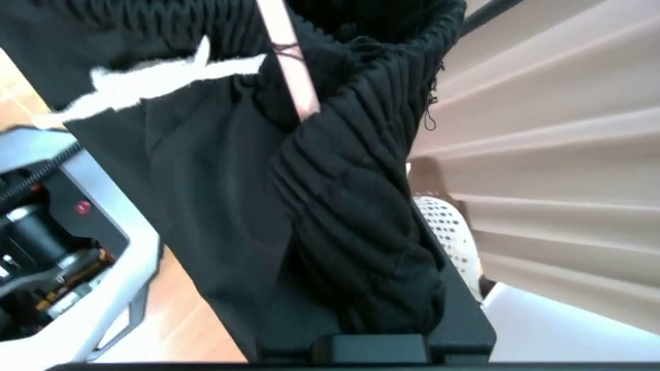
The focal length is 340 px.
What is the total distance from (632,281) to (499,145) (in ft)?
1.575

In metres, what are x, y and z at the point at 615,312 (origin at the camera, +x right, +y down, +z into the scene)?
(0.868, 0.383, 0.987)

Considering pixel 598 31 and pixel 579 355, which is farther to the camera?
pixel 579 355

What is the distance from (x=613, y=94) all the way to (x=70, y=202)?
120.3 cm

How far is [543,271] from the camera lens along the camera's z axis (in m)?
1.119

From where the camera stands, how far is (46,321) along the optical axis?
2.740 ft

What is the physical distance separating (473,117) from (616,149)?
1.119 ft

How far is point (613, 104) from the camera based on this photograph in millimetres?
610

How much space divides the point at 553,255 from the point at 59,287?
1.416 metres

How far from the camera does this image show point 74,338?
0.787 metres

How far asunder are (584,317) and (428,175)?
2.287ft

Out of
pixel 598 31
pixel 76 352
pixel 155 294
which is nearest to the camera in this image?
pixel 598 31

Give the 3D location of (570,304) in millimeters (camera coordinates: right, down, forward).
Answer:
(843, 412, 1136)

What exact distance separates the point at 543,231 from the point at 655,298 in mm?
281

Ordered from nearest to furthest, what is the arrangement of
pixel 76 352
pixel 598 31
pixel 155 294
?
pixel 598 31 → pixel 76 352 → pixel 155 294

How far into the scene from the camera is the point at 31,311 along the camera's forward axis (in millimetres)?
851

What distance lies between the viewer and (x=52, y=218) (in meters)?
0.814

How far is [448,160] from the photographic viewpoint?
1126mm

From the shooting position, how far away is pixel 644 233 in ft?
2.285

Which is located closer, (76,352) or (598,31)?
(598,31)

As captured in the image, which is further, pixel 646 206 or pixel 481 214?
pixel 481 214

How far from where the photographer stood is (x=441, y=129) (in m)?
1.062

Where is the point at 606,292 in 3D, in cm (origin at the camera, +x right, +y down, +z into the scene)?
(81.0, 30.9, 94.9)
